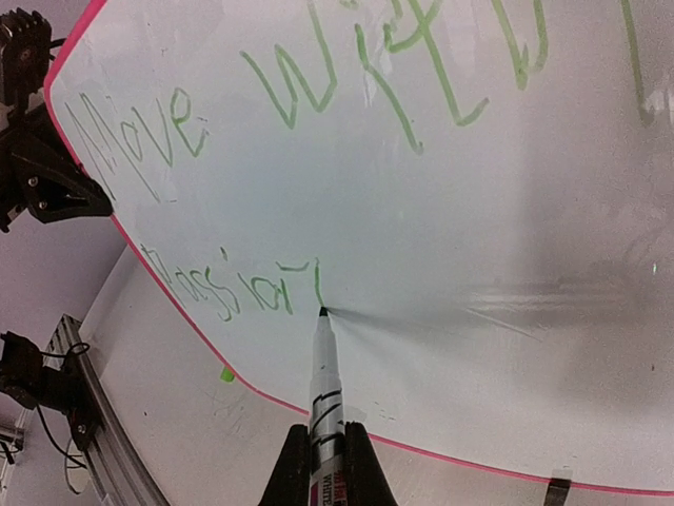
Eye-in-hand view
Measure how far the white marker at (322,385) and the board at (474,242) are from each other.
2.4 inches
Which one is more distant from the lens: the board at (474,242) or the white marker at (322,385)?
the white marker
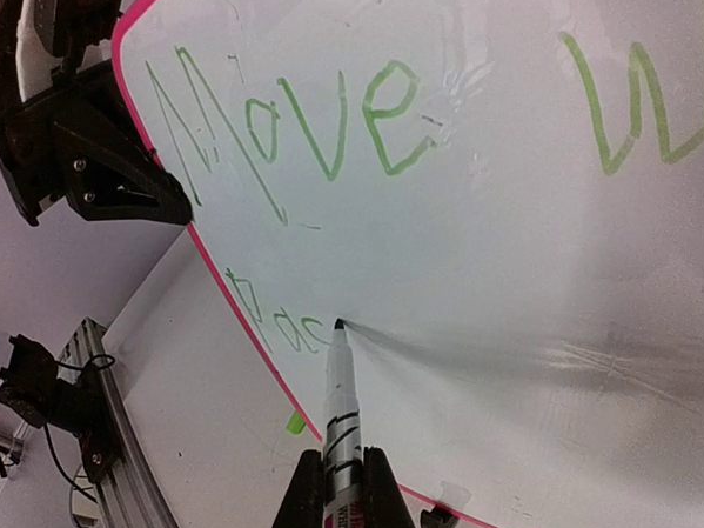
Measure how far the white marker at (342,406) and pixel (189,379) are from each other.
14.3 inches
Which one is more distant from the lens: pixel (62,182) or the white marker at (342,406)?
pixel (62,182)
